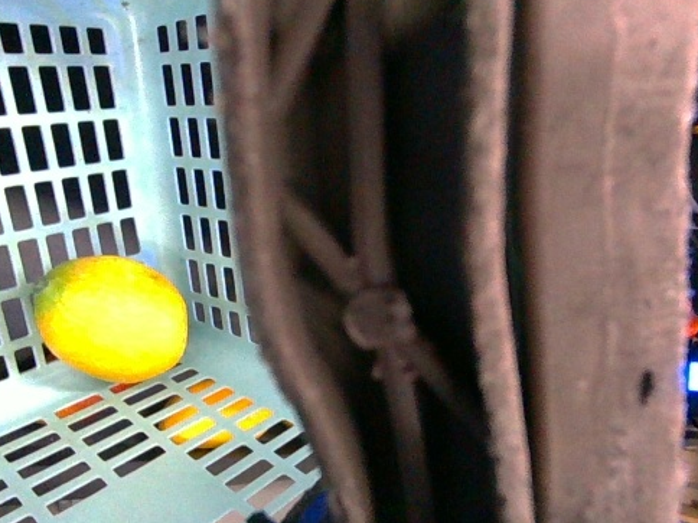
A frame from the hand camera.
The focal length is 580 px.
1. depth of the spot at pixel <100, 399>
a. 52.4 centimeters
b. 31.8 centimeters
b
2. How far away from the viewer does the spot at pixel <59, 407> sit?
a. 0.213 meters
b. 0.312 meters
b
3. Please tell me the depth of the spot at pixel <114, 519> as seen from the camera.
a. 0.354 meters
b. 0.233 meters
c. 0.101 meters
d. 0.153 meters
b
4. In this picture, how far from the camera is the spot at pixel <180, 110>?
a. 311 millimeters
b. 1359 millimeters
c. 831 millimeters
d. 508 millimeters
a
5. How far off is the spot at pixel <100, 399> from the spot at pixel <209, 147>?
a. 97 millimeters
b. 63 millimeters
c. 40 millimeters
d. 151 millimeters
d
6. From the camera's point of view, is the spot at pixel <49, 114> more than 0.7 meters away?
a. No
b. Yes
a
